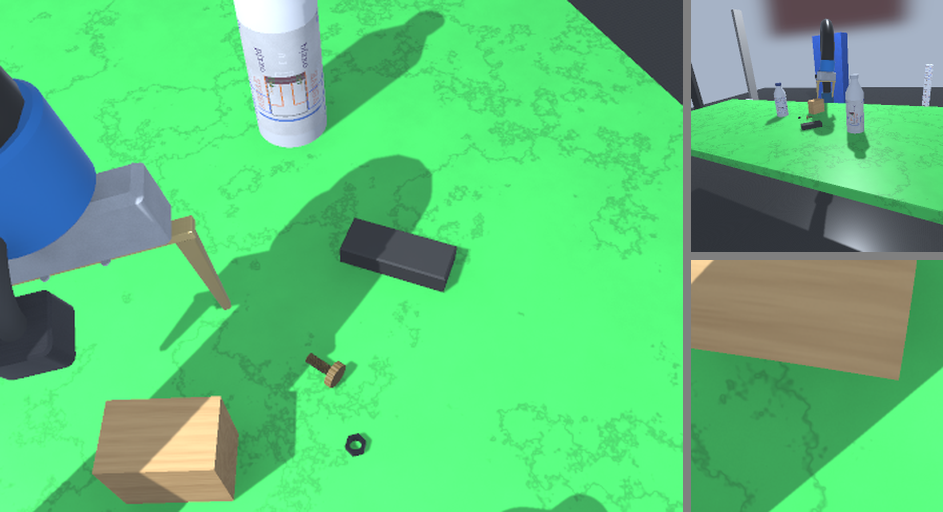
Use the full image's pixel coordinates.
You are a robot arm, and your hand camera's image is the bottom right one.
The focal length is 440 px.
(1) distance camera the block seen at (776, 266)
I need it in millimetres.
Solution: 98 millimetres
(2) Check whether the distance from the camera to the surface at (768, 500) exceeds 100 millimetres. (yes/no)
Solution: yes
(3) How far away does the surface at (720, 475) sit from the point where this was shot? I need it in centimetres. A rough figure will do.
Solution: 18 centimetres
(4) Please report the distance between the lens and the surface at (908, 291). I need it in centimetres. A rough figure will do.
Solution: 9 centimetres
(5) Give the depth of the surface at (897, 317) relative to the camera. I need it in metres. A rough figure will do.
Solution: 0.10 metres
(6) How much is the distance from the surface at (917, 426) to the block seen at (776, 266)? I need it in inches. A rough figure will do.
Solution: 4 inches
